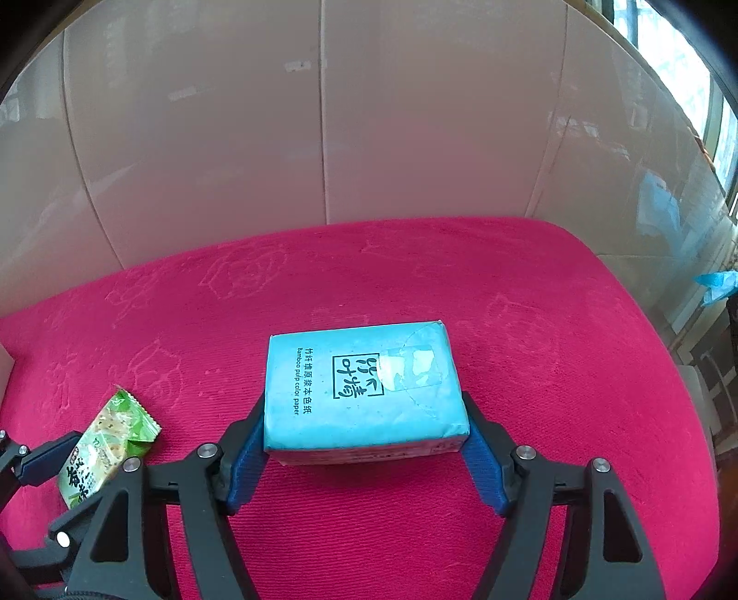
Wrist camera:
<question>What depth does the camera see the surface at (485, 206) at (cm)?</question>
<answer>Maybe 22.7 cm.</answer>
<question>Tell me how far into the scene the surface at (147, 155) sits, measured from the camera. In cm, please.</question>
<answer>Roughly 13.0 cm from the viewpoint.</answer>
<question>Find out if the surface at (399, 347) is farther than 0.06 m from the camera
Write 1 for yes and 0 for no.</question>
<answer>1</answer>
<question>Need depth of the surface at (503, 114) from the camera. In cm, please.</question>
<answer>I'd estimate 15.9 cm.</answer>
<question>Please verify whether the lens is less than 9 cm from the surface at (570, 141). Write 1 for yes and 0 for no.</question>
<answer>0</answer>
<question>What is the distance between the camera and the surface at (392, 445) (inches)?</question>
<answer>The surface at (392, 445) sits about 3.5 in away.</answer>
